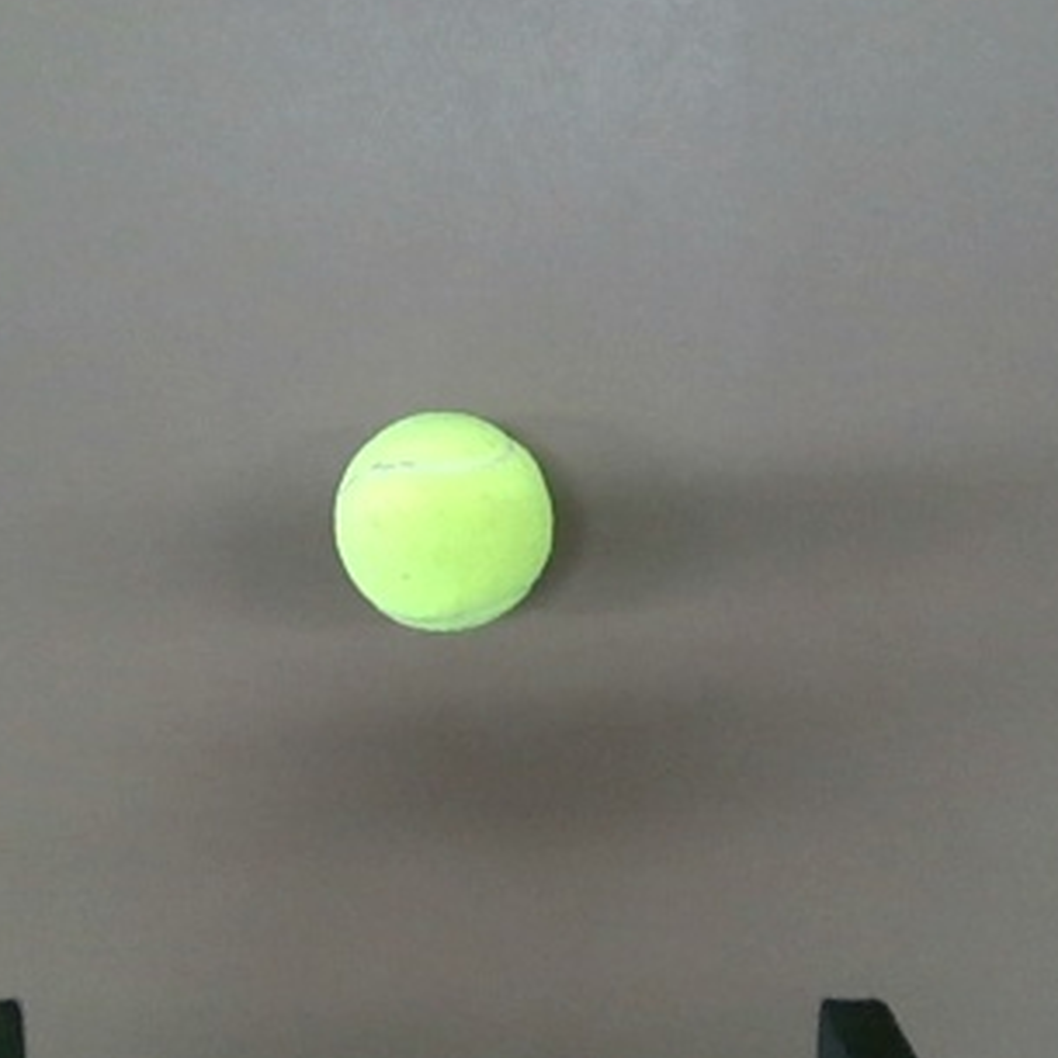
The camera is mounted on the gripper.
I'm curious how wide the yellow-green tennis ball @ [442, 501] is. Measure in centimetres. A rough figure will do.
7
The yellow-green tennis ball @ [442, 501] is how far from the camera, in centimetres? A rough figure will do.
40
